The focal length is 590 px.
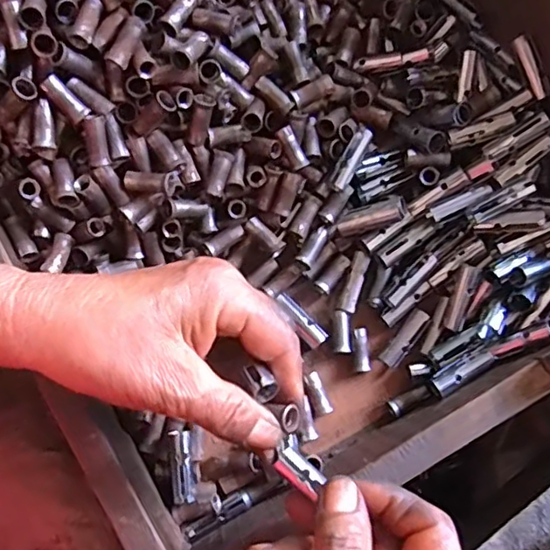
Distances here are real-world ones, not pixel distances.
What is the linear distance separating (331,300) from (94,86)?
0.18 meters

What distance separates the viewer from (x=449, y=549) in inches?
9.15

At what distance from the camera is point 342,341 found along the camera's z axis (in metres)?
0.34

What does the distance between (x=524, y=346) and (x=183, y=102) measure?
22.2 cm

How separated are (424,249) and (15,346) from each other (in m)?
0.22

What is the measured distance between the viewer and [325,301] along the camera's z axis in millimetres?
350

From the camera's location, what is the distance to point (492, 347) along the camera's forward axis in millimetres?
323

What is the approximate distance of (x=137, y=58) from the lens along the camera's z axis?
0.956ft

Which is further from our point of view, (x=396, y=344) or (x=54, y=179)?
(x=396, y=344)

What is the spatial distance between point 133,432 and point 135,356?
0.395 feet

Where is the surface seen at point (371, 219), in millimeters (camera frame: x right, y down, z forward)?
(55, -32, 333)

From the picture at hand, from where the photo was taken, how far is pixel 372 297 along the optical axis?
34.4 cm

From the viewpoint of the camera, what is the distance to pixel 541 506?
11.99 inches

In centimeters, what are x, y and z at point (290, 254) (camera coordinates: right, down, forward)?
(0.9, -1.2, 34.2)

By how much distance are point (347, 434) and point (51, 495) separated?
0.554ft

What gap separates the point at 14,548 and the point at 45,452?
0.05m

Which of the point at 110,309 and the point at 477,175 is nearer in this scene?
the point at 110,309

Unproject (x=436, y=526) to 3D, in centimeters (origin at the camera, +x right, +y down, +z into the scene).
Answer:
(6.5, 10.2, 23.7)

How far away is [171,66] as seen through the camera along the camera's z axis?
301mm

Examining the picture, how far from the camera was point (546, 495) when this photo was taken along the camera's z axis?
307 millimetres

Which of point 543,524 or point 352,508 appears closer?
point 352,508
